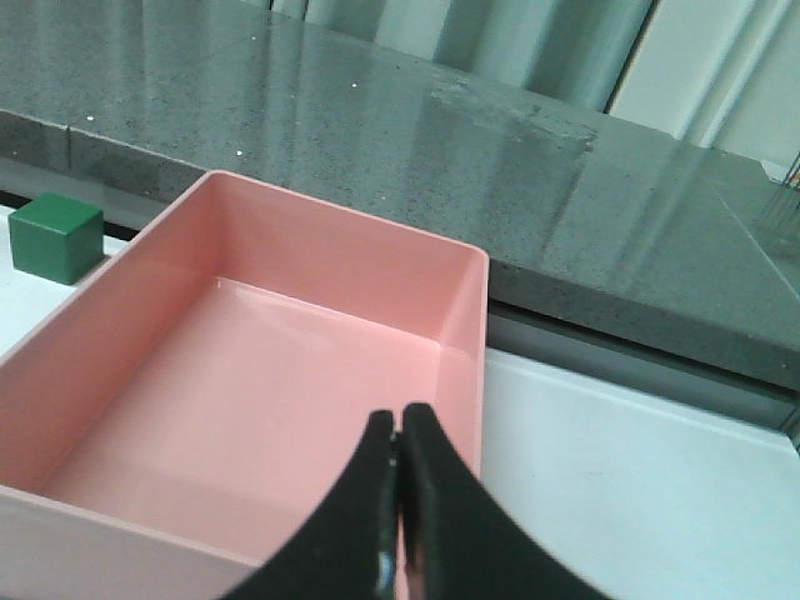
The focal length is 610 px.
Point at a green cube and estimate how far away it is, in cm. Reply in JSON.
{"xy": [56, 230], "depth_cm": 47.9}
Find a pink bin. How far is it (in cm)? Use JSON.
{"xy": [190, 403], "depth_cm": 42.8}
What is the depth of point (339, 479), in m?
0.087
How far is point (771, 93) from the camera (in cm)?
102.9
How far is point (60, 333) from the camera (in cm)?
33.3
